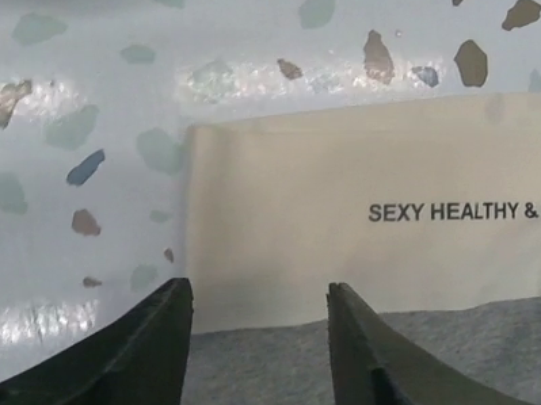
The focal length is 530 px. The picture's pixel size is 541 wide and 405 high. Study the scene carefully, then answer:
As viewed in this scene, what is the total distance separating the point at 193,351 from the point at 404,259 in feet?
0.301

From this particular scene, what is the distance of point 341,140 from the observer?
205mm

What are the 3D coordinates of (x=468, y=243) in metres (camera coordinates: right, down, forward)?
(0.083, 0.017, 0.219)

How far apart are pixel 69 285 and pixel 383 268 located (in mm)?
120

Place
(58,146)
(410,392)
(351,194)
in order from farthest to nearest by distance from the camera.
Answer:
(351,194), (58,146), (410,392)

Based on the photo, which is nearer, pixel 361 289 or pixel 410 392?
pixel 410 392

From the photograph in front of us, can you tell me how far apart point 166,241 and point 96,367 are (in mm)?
113

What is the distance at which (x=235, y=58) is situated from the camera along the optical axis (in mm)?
195

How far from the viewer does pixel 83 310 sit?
195mm

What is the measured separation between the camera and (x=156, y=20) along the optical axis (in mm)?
189

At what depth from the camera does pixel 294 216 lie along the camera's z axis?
205mm

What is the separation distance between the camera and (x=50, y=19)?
0.183 meters

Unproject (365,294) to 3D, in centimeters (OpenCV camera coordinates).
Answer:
(3.9, 3.7, 21.3)

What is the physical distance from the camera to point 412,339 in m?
0.219

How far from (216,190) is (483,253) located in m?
0.116

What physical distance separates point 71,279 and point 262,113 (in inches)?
3.65

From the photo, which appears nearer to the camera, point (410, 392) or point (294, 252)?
point (410, 392)

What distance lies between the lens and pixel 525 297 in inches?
8.90

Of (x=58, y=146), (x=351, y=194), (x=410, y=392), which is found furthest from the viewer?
(x=351, y=194)

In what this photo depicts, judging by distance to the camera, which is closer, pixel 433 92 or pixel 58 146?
pixel 58 146

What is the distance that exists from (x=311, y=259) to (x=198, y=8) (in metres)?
0.103

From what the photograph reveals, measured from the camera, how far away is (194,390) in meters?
0.205

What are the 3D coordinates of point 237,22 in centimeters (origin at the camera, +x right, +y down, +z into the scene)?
(-1.2, -6.6, 19.4)
